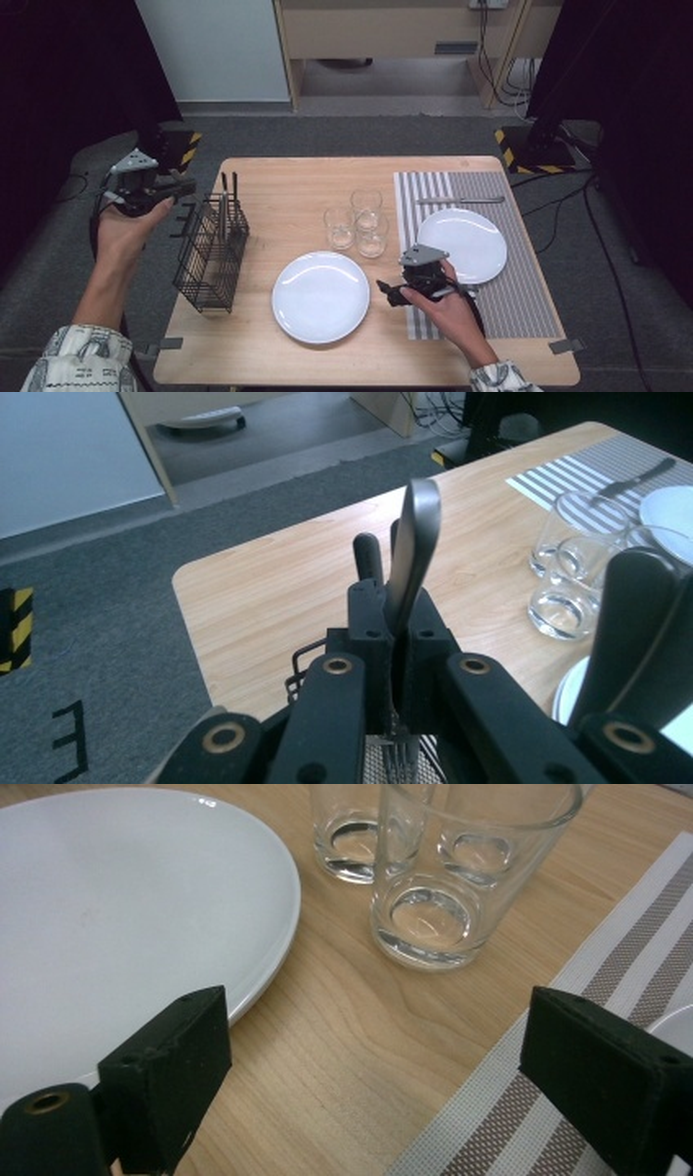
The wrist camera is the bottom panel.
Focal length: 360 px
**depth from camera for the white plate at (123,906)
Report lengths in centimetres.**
18.7 centimetres.

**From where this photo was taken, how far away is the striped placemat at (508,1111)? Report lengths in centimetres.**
14.3 centimetres.

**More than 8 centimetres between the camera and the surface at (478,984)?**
Yes.

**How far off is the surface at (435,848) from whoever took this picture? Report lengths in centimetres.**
12.4 centimetres.

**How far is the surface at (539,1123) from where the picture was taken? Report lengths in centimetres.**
14.1 centimetres.

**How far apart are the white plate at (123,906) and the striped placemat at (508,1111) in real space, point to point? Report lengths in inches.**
8.3 inches.

